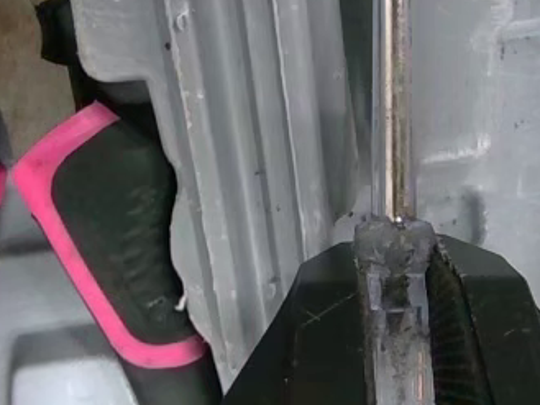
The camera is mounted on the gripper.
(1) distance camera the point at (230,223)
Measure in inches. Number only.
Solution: 4
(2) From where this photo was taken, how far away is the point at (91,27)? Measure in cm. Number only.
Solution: 10
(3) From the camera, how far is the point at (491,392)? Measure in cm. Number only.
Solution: 6
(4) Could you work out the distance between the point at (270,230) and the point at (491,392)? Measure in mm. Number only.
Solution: 49
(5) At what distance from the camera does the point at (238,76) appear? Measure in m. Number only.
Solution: 0.10
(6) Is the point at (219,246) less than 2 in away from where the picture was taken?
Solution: No
